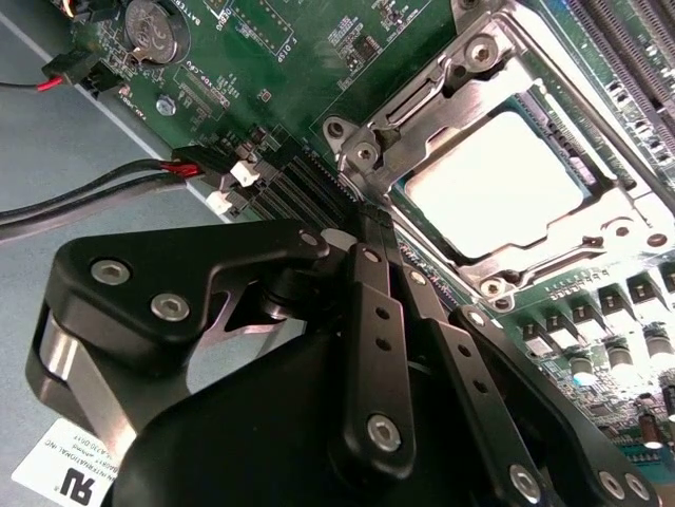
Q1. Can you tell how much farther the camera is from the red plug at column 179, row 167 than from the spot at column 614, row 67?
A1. 3.9 cm

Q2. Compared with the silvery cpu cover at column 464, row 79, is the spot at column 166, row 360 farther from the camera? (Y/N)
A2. N

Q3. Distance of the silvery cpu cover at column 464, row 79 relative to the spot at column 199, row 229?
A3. 8.3 cm

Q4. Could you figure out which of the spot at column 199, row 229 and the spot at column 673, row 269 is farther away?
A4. the spot at column 673, row 269

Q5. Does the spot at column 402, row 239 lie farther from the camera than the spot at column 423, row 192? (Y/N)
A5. Y

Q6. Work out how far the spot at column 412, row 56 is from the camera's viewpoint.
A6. 12.2 cm

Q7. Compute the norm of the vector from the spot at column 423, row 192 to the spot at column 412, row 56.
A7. 4.2 cm

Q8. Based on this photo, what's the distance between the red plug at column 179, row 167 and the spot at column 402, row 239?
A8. 8.6 cm

